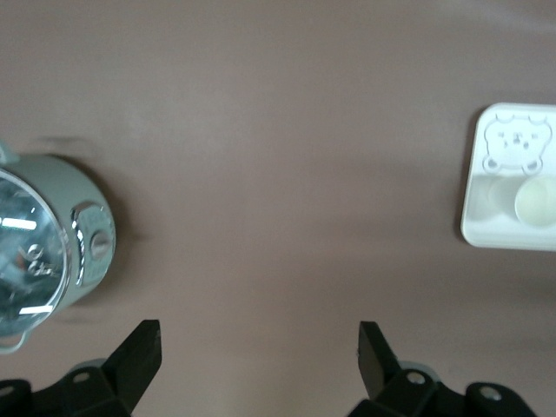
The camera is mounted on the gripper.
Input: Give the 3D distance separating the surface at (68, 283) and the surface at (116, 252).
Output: 12.9 centimeters
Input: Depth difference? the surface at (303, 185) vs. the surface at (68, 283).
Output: 9.5 centimeters
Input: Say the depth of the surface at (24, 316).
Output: 48.1 centimeters
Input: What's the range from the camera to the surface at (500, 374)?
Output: 59.6 centimeters
